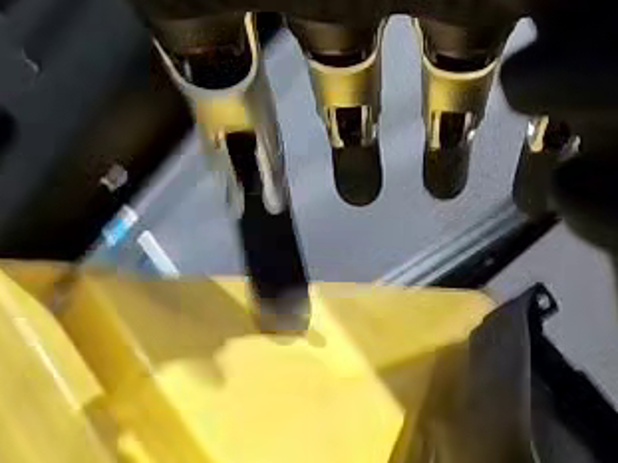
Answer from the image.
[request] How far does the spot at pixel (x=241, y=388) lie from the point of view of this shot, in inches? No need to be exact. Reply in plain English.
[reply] The spot at pixel (x=241, y=388) appears at a camera distance of 5 inches.
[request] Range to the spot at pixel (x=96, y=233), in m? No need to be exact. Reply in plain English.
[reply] In this image, the depth of the spot at pixel (x=96, y=233) is roughly 0.15 meters.
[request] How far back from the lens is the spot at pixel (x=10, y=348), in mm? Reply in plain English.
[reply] Measured from the camera, the spot at pixel (x=10, y=348) is 123 millimeters away.
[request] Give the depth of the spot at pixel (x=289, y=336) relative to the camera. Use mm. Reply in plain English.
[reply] Measured from the camera, the spot at pixel (x=289, y=336) is 162 millimeters away.
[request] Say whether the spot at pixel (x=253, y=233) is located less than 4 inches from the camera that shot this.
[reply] no
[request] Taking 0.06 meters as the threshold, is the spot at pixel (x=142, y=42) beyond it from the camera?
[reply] yes
